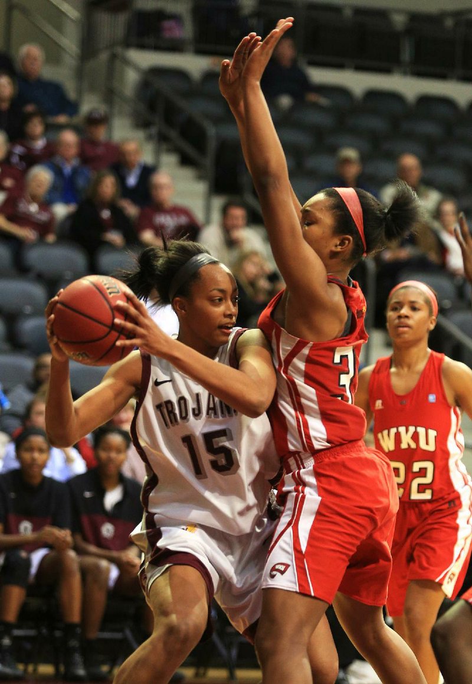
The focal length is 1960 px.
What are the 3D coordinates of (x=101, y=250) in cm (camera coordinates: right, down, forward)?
(-114, -78, 1666)

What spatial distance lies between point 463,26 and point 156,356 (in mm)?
22368

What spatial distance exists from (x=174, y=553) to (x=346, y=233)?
3.91 feet

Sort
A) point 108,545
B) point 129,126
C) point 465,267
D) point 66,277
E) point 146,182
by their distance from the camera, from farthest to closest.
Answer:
point 129,126 > point 146,182 > point 66,277 > point 108,545 > point 465,267

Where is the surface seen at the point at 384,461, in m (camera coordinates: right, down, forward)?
(0.51, 0.41, 6.74)

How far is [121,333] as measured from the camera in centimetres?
587

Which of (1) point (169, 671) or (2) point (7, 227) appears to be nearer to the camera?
(1) point (169, 671)

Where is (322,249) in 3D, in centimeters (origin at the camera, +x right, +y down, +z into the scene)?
(28, -30, 646)

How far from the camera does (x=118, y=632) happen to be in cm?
1230

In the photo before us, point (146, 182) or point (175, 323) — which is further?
point (146, 182)

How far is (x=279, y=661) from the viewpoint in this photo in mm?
5924

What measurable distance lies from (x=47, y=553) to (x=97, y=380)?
2.59m

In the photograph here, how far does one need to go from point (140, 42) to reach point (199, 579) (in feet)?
63.0

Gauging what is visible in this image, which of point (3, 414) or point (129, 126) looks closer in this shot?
point (3, 414)

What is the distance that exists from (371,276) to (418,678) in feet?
30.7

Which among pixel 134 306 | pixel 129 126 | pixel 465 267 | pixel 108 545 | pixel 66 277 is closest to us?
pixel 134 306

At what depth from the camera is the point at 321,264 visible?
20.5ft

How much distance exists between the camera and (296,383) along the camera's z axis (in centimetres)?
645

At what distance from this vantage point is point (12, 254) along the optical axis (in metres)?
16.5

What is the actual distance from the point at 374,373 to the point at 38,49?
12.4 m

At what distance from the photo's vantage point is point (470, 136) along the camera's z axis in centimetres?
2451

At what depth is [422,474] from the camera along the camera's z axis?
8.77 metres

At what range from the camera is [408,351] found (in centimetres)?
924
